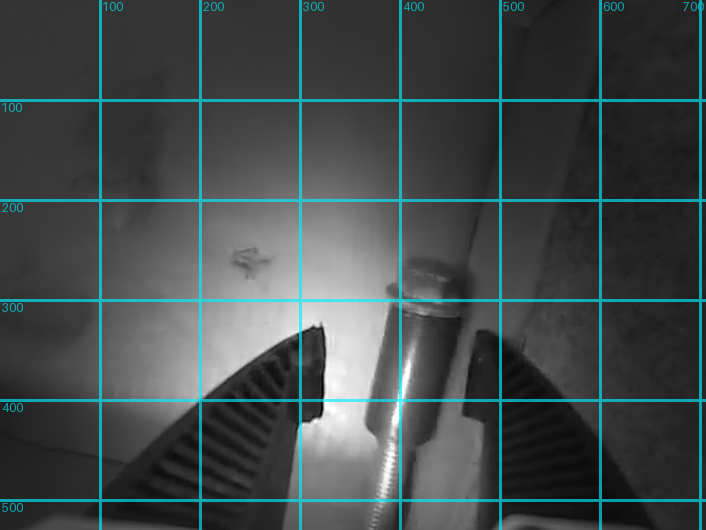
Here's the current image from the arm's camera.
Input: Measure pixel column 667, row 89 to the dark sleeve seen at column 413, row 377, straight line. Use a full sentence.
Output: The vector from pixel column 667, row 89 to the dark sleeve seen at column 413, row 377 has a length of 101 mm.
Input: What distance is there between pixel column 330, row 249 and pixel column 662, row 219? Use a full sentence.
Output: In the real scene, pixel column 330, row 249 and pixel column 662, row 219 are separated by 91 mm, point to point.
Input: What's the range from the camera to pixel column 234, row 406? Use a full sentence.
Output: The estimated depth of pixel column 234, row 406 from the camera is 104 mm.
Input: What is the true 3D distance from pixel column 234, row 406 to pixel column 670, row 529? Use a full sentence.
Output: In the real scene, pixel column 234, row 406 and pixel column 670, row 529 are separated by 144 mm, point to point.
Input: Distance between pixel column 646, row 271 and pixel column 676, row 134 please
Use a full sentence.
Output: A string stretched from pixel column 646, row 271 to pixel column 676, row 134 would measure 38 mm.
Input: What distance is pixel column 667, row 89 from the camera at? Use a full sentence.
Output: From the lens, pixel column 667, row 89 is about 153 mm away.
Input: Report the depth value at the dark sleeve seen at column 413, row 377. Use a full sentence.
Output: Relative to the camera, the dark sleeve seen at column 413, row 377 sits at a depth of 153 mm.
